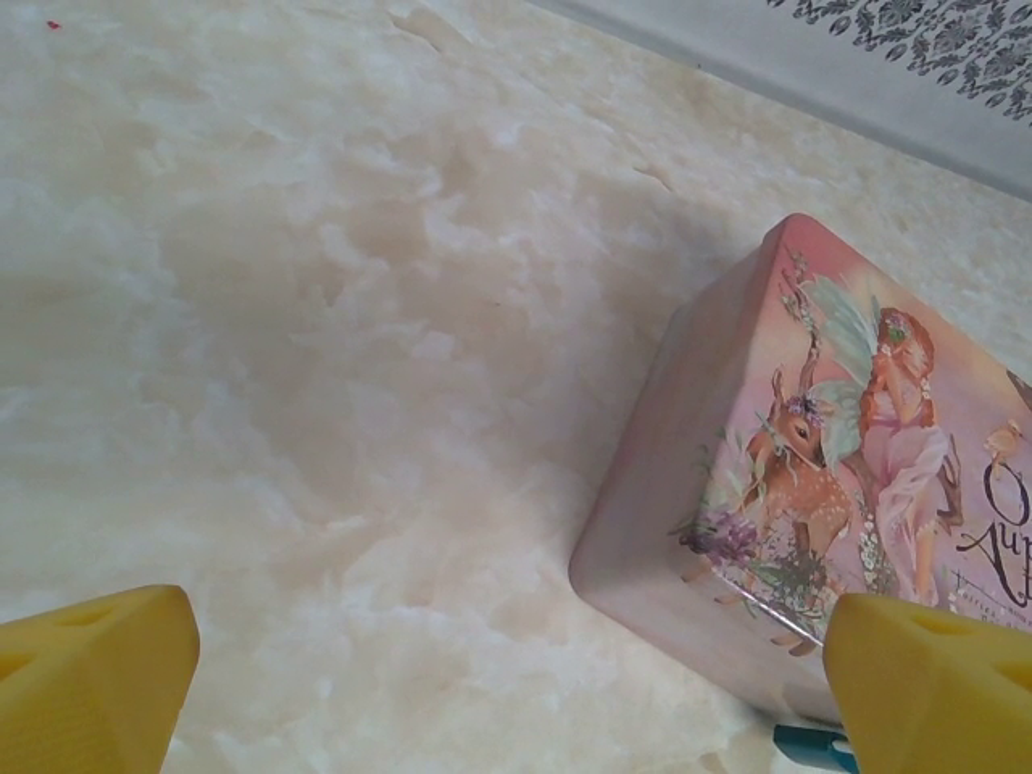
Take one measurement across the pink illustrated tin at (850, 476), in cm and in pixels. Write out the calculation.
Real size ≈ 19.1 cm
Opposite edges: (717, 683), (949, 324)
Size in the image = √((949 - 717)² + (683 - 324)²) = 427 px
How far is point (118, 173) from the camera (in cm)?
25.3
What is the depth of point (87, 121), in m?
0.26
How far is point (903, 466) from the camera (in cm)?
24.0
